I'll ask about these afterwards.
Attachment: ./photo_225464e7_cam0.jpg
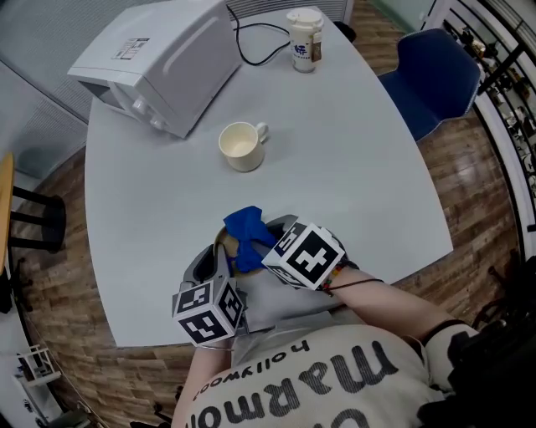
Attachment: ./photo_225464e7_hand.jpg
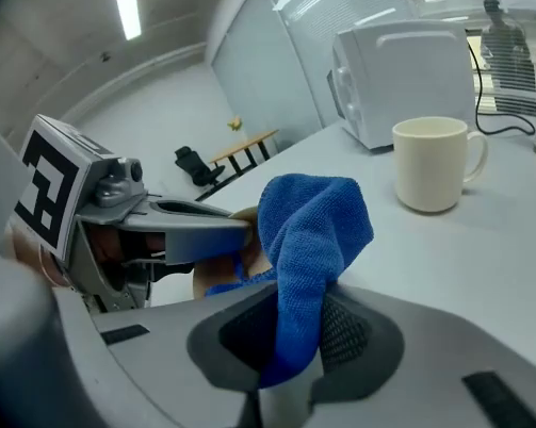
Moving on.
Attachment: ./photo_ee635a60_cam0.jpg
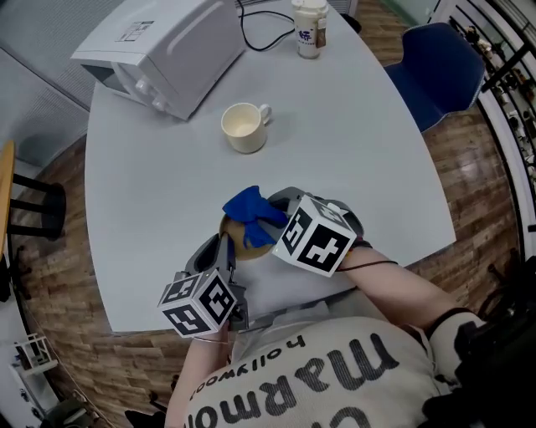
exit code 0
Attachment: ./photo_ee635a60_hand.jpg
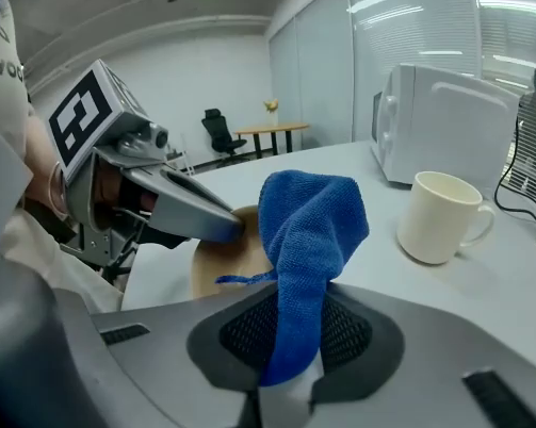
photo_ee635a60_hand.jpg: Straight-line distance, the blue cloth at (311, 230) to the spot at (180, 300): 18.1 cm.
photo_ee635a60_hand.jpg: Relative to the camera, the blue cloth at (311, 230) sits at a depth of 8.2 cm.
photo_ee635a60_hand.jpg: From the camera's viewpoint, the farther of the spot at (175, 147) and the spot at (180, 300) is the spot at (175, 147).
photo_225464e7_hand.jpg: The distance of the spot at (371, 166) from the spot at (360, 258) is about 20.4 cm.
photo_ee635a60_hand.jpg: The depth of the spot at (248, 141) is 326.7 cm.
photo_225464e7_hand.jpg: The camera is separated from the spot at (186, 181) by 317.8 cm.
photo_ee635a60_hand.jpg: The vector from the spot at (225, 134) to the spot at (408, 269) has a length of 329.5 cm.
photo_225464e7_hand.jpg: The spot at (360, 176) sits 25.2 cm from the camera.
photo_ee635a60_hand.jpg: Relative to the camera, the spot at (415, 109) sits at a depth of 17.3 cm.
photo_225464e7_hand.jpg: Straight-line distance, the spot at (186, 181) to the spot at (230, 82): 203.7 cm.
